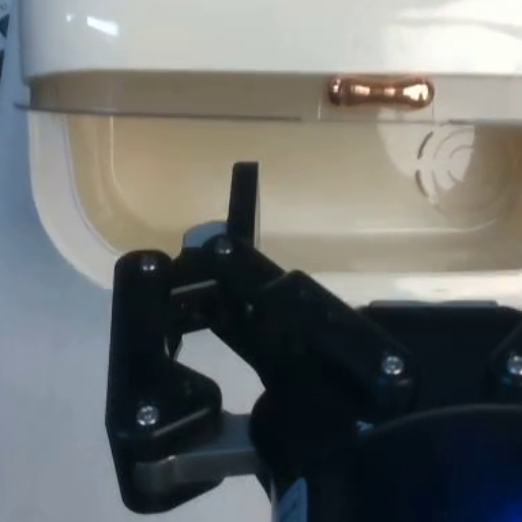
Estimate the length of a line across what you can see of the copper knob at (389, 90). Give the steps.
Real span ~ 4.3 cm
Edge pixels: (327, 88), (433, 93)
Apparent span = sqrt((433 - 327)**2 + (93 - 88)**2) = 106 px
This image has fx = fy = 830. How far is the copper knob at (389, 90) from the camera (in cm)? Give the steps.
Distance = focal length * real span / apparent span = 830 * 4.3 / 106 = 33.7 cm
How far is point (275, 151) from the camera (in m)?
0.602
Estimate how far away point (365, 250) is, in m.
0.590
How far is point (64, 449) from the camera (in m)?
0.648
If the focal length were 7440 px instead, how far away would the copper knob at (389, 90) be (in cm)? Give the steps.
Distance = focal length * real span / apparent span = 7440 * 4.3 / 106 = 301.8 cm
